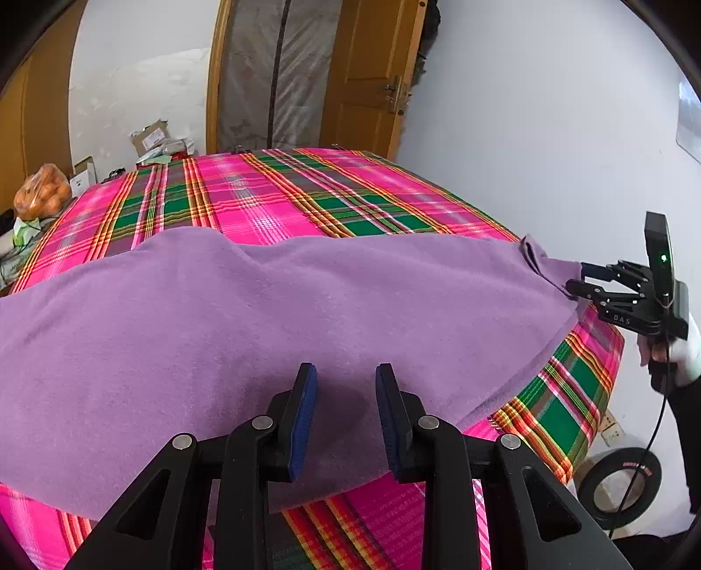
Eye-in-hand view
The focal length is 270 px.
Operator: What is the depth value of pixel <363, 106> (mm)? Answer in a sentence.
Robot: Seen from the camera, pixel <363, 106> lies at a depth of 1134 millimetres.
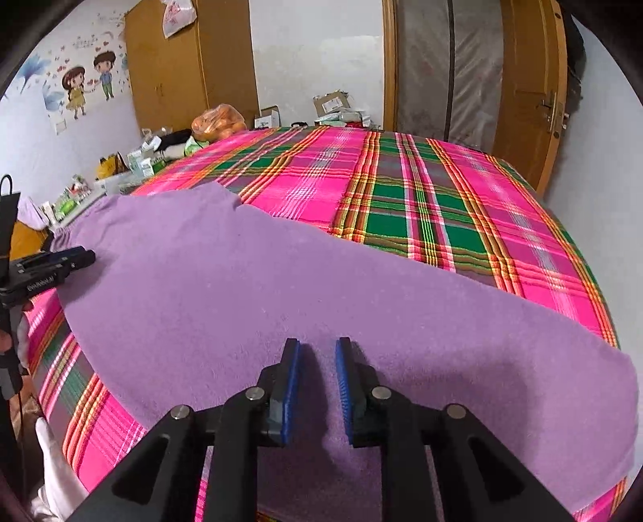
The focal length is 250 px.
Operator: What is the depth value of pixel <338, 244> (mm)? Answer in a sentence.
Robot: Seen from the camera, pixel <338, 244> lies at a depth of 170 millimetres.
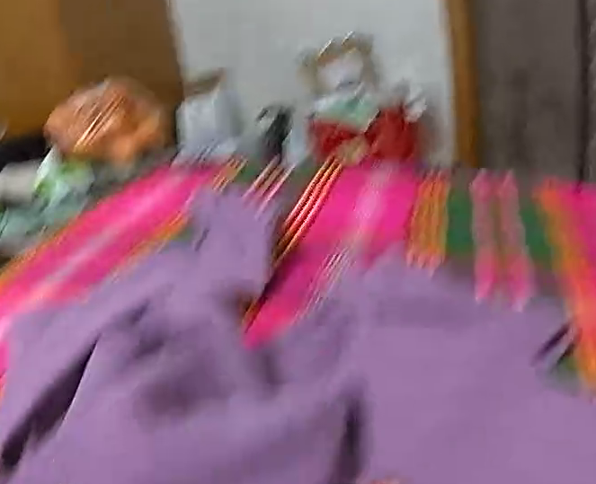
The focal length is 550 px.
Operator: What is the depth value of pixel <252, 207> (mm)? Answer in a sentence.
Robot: Seen from the camera, pixel <252, 207> lies at a depth of 523 millimetres.
